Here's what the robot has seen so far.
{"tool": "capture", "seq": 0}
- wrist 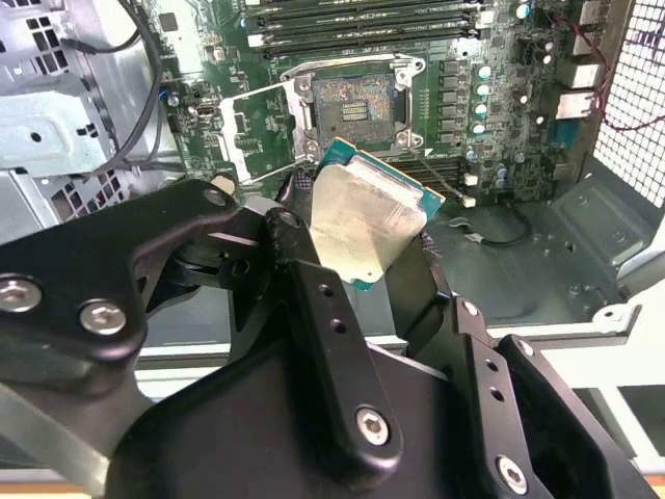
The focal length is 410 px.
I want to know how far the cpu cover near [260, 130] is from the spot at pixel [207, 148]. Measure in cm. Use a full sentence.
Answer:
In the real scene, the cpu cover near [260, 130] and the spot at pixel [207, 148] are separated by 4.6cm, point to point.
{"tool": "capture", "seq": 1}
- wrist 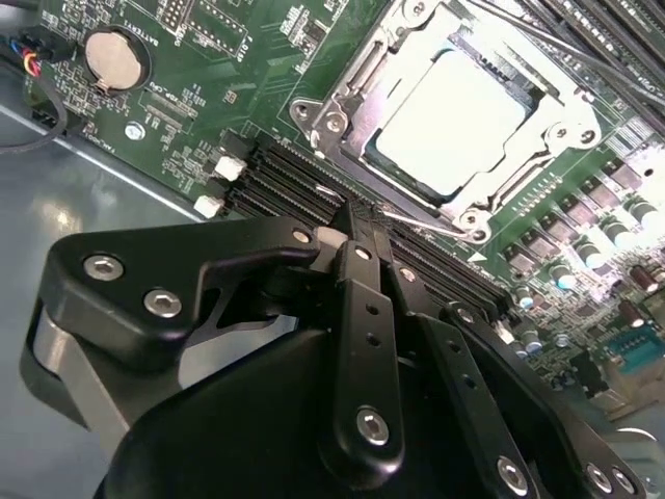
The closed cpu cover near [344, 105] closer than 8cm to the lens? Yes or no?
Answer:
no
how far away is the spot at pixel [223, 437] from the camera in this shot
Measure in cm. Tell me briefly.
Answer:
The spot at pixel [223, 437] is at a depth of 5.8cm.
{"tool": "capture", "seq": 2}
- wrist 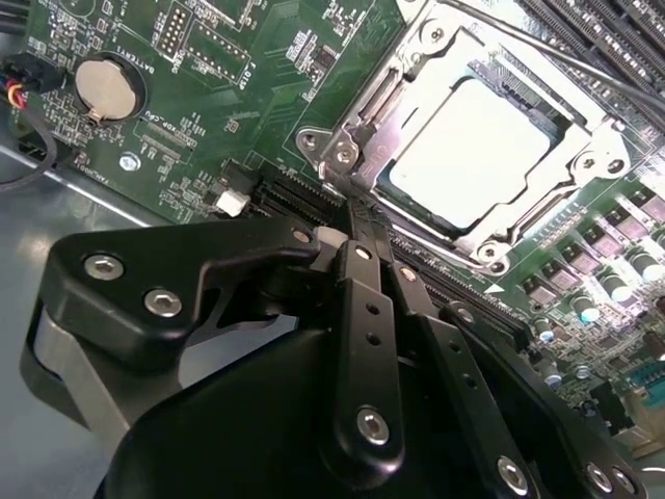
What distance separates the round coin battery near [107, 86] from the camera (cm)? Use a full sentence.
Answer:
In this image, the depth of the round coin battery near [107, 86] is roughly 13.6cm.
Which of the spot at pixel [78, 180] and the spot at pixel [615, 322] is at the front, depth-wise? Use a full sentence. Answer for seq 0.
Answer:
Of the spot at pixel [78, 180] and the spot at pixel [615, 322], the camera is closer to the spot at pixel [615, 322].
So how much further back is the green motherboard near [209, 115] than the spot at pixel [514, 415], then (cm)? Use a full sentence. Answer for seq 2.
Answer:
Seen from the camera, the green motherboard near [209, 115] lies further off than the spot at pixel [514, 415] by about 5.0cm.
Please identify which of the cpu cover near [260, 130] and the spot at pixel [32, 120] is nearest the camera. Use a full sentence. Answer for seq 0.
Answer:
The nearer to the camera, of the cpu cover near [260, 130] and the spot at pixel [32, 120], is the spot at pixel [32, 120].
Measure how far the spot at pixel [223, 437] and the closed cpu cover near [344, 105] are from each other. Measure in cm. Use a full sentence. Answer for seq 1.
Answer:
The direct distance between the spot at pixel [223, 437] and the closed cpu cover near [344, 105] works out to 12.3cm.
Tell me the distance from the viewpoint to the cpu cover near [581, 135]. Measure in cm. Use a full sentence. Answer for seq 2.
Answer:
The cpu cover near [581, 135] has a depth from the camera of 13.4cm.
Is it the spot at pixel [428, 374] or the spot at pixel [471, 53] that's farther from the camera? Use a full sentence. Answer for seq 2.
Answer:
Of the spot at pixel [428, 374] and the spot at pixel [471, 53], the one with the larger depth is the spot at pixel [471, 53].
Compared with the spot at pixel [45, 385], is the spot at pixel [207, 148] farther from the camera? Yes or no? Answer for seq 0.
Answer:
yes
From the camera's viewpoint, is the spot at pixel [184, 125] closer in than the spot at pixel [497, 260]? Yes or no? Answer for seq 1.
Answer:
yes
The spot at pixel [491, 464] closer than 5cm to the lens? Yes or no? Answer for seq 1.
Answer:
no
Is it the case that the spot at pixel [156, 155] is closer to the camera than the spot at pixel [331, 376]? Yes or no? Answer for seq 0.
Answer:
no
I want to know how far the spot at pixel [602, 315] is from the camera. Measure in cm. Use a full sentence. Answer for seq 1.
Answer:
The distance from the camera to the spot at pixel [602, 315] is 20.5cm.
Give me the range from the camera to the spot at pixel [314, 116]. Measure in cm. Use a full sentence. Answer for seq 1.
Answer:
The distance from the camera to the spot at pixel [314, 116] is 15.8cm.
